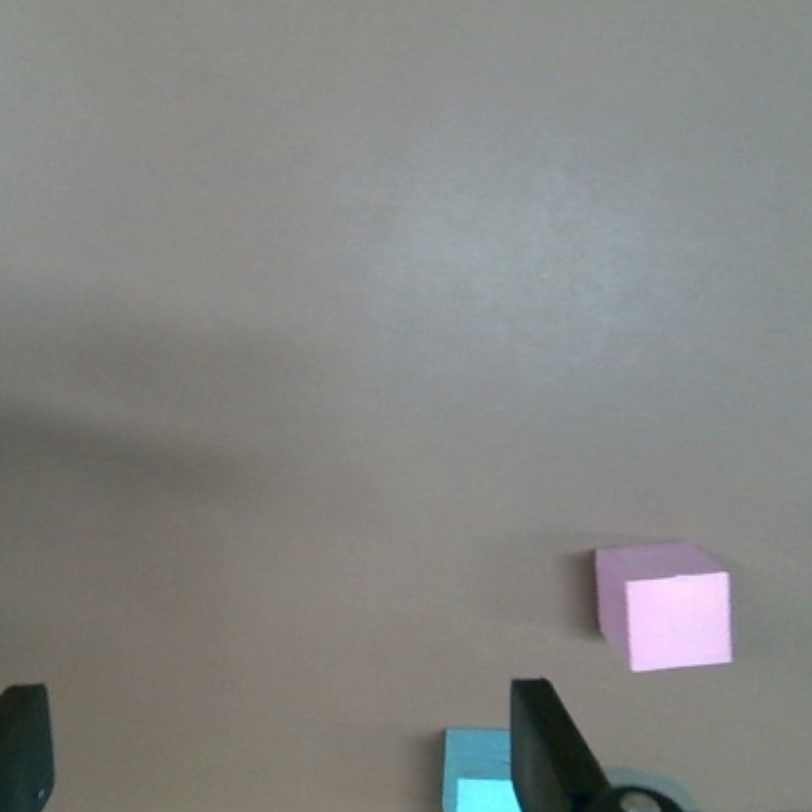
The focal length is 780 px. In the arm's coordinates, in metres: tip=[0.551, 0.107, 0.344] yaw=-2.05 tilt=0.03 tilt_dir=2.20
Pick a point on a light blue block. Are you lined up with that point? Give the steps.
Light blue block: pixel (479, 802)
Going straight down, the gripper lands at: (320, 421)
Gap right in the image ≈ 0.097 m
Gap up in the image ≈ -0.232 m
Image right, in the arm's axes = (cos(yaw), sin(yaw)) = (cos(-2.05), sin(-2.05)) = (-0.461, -0.887)
Image up, in the arm's axes = (-sin(yaw), cos(yaw)) = (0.887, -0.461)
Move = gap right × image right + gap up × image up = 0.097 × (-0.461, -0.887) + (-0.232) × (0.887, -0.461) = (-0.251, 0.021) m
New position = tip + move = (0.551, 0.107) + (-0.251, 0.021) = (0.300, 0.128) m
Distance to move = √((-0.251)² + 0.021²) = 0.252 m
Lined up (within 0.02 m)? 0.252 ≥ 0.02, so no
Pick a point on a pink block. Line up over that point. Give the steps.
Pink block: pixel (663, 594)
Going straight down, the gripper lands at: (320, 421)
Gap right in the image ≈ 0.203 m
Gap up in the image ≈ -0.096 m
Image right, in the arm's axes = (cos(yaw), sin(yaw)) = (cos(-2.05), sin(-2.05)) = (-0.461, -0.887)
Image up, in the arm's axes = (-sin(yaw), cos(yaw)) = (0.887, -0.461)
Move = gap right × image right + gap up × image up = 0.203 × (-0.461, -0.887) + (-0.096) × (0.887, -0.461) = (-0.179, -0.136) m
New position = tip + move = (0.551, 0.107) + (-0.179, -0.136) = (0.372, -0.029) m
Distance to move = √((-0.179)² + (-0.136)²) = 0.225 m
Already lined up (within 0.02 m)? 0.225 ≥ 0.02, so no
